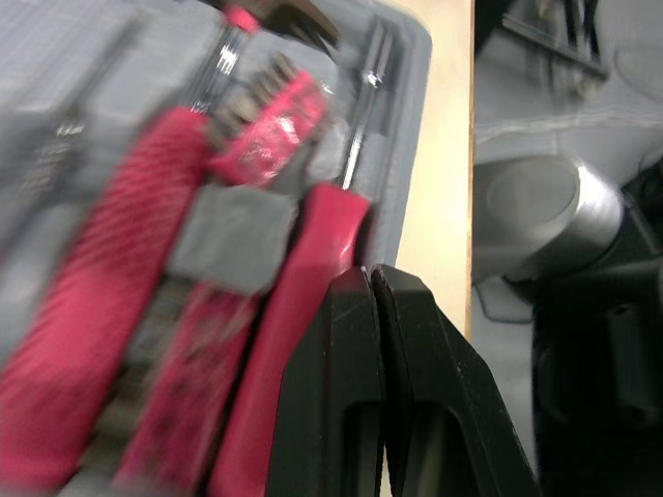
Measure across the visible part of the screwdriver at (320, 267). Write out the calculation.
True span ≈ 1.4 cm
Opposite edges: (289, 256), (338, 274)
Span in pixels = √((338 - 289)² + (274 - 256)²) = 52 px
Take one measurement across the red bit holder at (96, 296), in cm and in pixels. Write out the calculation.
True span ≈ 2.1 cm
Opposite edges: (56, 279), (140, 315)
Span in pixels = √((140 - 56)² + (315 - 279)²) = 91 px
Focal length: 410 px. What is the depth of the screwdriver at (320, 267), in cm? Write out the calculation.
Depth = focal length × true span / span in pixels = 410 × 1.4 / 52 = 11.0 cm
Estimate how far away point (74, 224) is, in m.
0.108
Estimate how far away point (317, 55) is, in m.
0.154
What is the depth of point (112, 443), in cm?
8.7
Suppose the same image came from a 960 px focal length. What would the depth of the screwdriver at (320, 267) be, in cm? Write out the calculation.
Depth = focal length × true span / span in pixels = 960 × 1.4 / 52 = 25.8 cm
